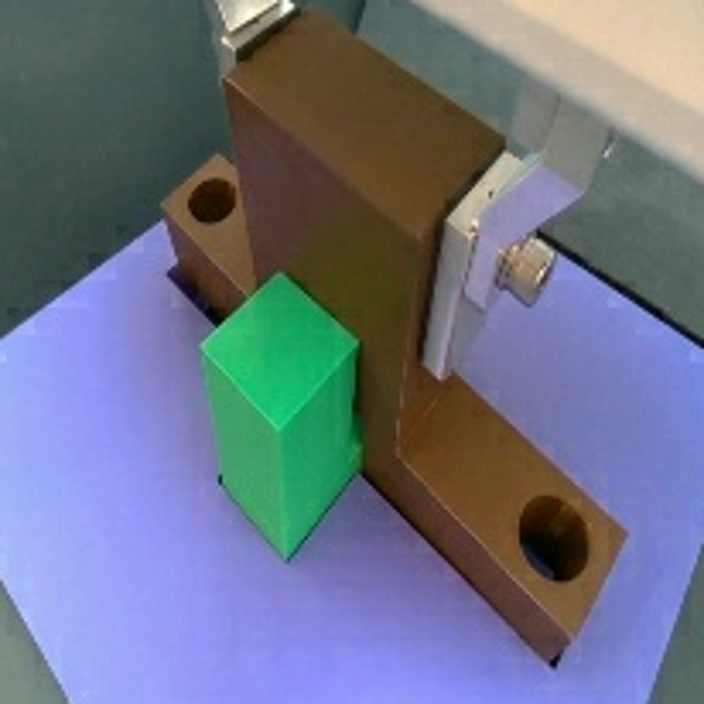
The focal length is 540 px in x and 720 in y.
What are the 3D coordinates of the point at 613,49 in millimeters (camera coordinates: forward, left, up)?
(66, -32, 28)

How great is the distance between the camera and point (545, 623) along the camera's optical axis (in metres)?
0.147

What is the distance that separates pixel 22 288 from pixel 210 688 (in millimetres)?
208

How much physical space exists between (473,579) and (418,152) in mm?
100

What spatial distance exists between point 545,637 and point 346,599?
5.7 cm

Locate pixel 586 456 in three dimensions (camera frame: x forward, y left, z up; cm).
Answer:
(19.5, -8.4, -2.8)

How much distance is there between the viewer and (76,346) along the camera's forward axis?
0.203 metres

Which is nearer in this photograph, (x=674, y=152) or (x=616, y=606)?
(x=674, y=152)

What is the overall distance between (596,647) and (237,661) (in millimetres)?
106

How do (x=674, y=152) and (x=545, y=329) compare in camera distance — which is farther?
(x=545, y=329)

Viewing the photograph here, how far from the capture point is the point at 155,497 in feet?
0.570

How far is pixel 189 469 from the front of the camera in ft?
0.591

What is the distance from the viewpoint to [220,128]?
340 mm

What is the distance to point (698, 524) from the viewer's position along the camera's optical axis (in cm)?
18.5

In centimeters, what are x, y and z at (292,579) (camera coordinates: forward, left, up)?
(16.4, 1.9, -5.3)

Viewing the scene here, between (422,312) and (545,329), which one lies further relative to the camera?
(545,329)

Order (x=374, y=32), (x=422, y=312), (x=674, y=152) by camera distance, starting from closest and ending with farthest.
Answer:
(x=674, y=152), (x=422, y=312), (x=374, y=32)

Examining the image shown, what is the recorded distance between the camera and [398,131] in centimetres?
11.9

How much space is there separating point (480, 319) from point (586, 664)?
87 mm

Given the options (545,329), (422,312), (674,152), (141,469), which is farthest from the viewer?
(545,329)

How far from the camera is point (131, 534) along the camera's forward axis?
16.6 cm

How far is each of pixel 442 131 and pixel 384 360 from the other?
45 millimetres

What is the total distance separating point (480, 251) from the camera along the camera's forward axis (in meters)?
0.111
